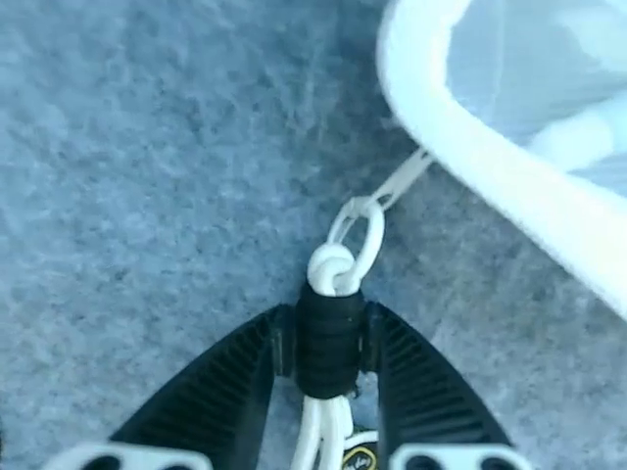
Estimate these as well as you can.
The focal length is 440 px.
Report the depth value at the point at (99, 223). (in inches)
The camera is 4.4 in from the point at (99, 223).
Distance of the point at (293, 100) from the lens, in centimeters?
It's roughly 10.1 cm from the lens.
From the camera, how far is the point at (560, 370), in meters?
Looks like 0.123 m.
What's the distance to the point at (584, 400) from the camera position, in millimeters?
I'd say 126 mm.
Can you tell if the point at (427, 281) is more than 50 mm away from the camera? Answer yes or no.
Yes.
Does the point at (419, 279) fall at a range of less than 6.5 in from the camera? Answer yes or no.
Yes.
